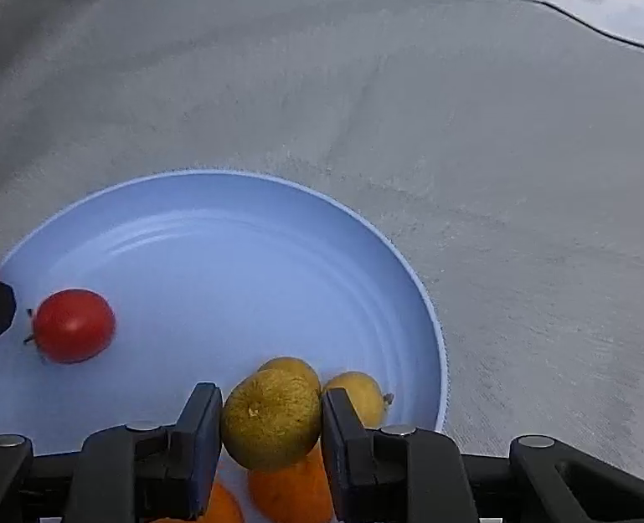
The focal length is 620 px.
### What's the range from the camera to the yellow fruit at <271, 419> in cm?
12.7 cm

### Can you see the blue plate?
yep

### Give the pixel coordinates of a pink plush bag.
I can't find the pink plush bag in this picture.

